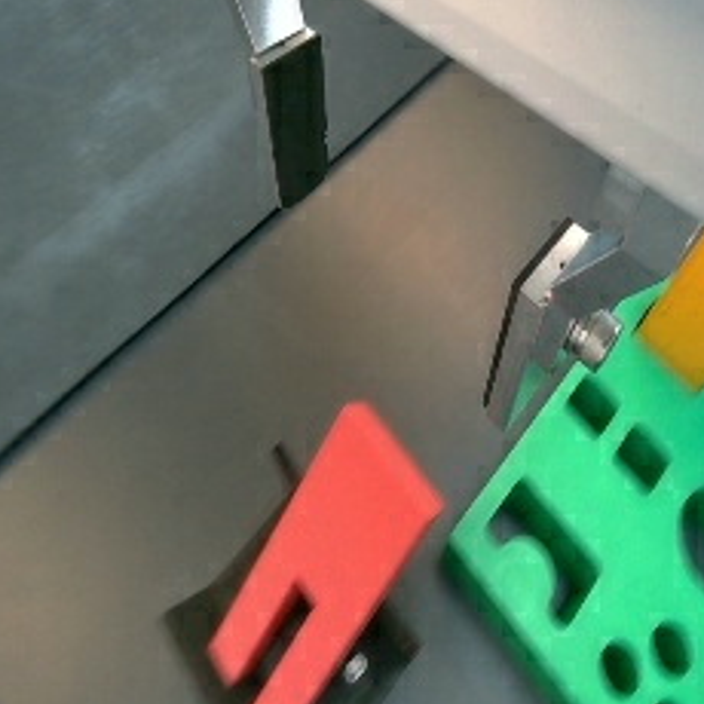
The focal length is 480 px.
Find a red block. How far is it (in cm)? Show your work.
Pixel: (362, 506)
Opposite edges: (266, 548), (372, 615)
Apparent size = √((372 - 266)² + (615 - 548)²) = 125 px
True size ≈ 6.9 cm
Depth = focal length · true size / apparent size = 480 · 6.9 / 125 = 26.5 cm
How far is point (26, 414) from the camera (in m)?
0.367
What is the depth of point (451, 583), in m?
0.332
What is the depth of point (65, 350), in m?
0.374
